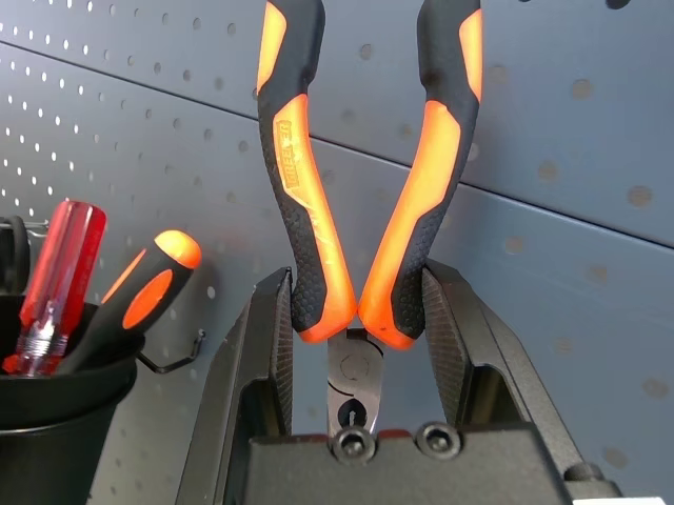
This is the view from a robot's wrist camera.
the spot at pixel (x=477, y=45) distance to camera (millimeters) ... 111
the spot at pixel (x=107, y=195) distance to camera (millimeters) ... 300
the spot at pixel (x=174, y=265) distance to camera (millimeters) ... 205
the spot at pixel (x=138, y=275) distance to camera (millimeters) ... 200
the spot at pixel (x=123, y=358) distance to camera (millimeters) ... 193
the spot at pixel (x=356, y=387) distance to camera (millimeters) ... 118
